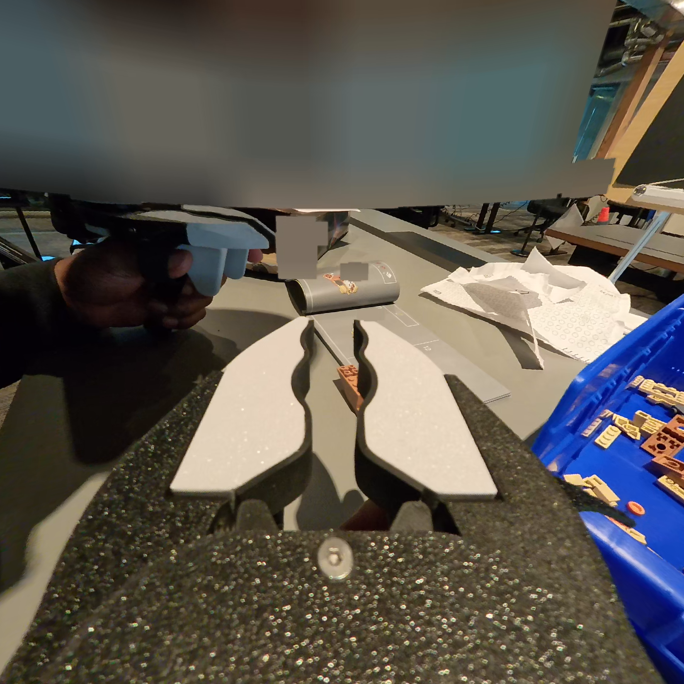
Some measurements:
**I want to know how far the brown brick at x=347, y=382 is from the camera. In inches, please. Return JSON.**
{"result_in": 9.8}

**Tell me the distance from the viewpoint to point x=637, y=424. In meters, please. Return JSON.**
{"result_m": 0.259}

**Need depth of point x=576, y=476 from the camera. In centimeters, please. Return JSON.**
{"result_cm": 20.8}

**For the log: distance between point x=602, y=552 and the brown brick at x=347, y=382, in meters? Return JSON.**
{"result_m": 0.166}

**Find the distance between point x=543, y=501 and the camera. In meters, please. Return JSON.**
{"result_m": 0.064}

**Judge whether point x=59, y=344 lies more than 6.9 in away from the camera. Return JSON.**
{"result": true}

